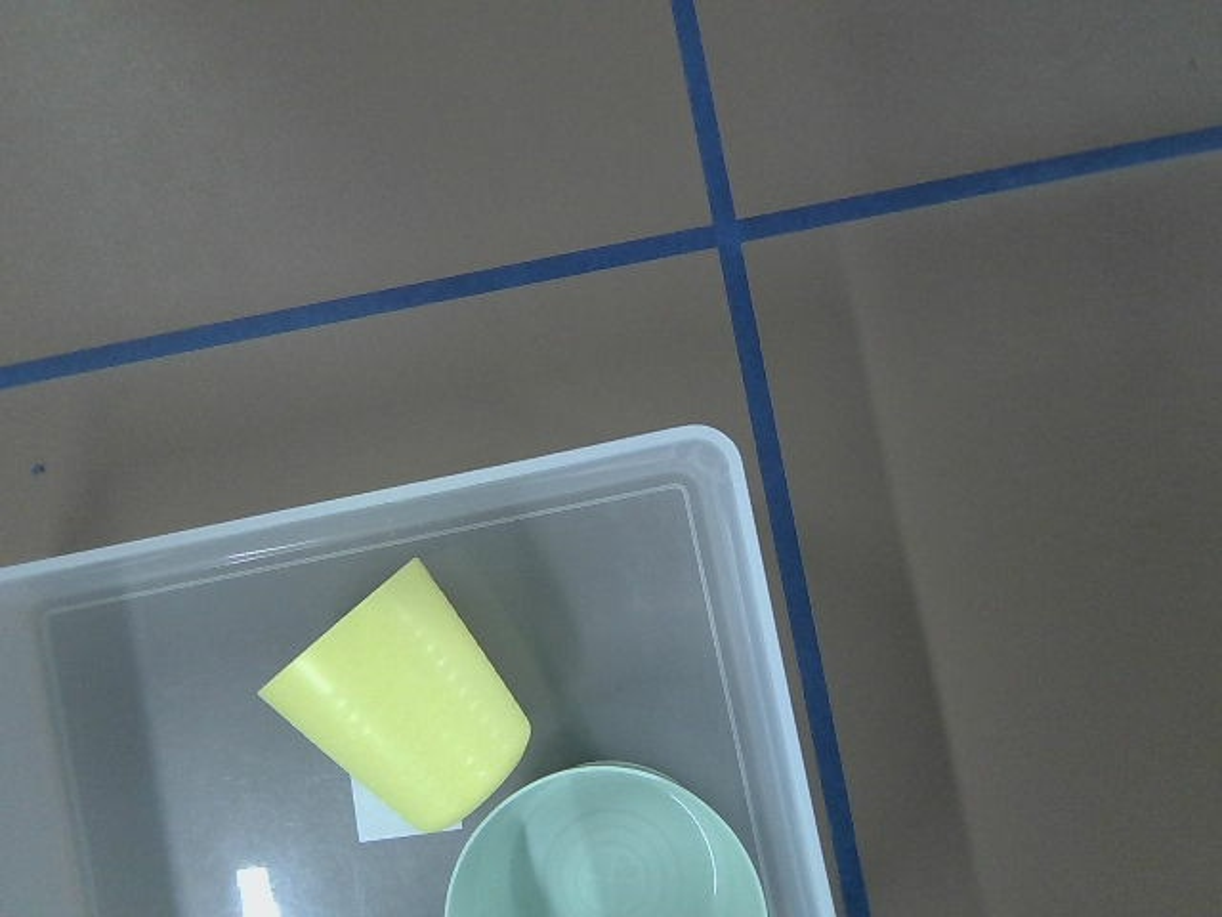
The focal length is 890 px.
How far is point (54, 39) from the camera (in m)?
0.400
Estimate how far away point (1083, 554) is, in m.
0.368
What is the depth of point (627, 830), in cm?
37.1
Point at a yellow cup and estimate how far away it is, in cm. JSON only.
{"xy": [396, 692], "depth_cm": 32.1}
